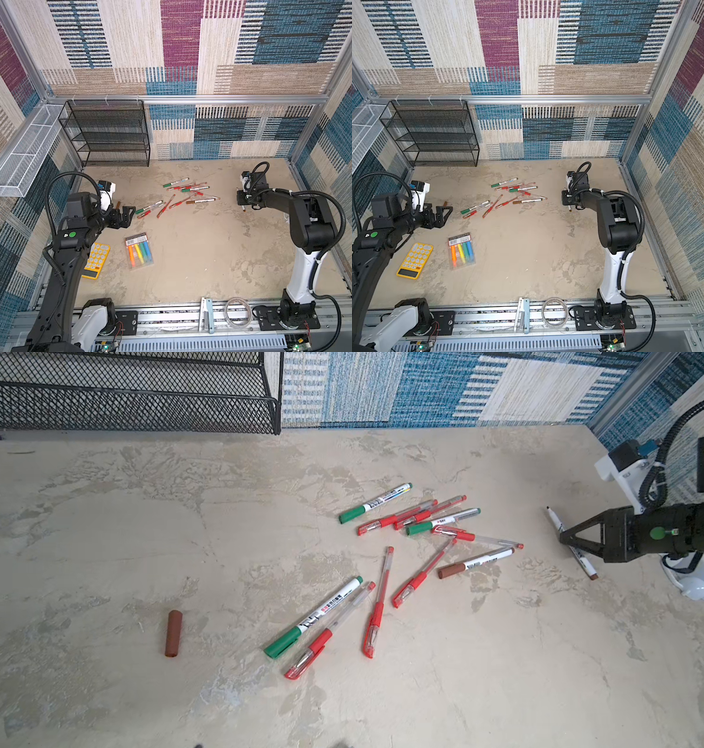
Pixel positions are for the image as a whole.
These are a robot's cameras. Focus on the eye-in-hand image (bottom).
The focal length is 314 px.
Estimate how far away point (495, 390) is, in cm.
60.3
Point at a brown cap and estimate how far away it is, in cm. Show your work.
Position in the image: (173, 633)
Endpoints: (171, 656), (175, 610)
Size in pixels = √((175 - 171)² + (656 - 610)²) = 46 px
True size ≈ 4.3 cm
Depth = focal length × true size / size in pixels = 314 × 4.3 / 46 = 29.4 cm
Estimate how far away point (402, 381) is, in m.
0.529
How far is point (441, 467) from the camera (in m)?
0.539
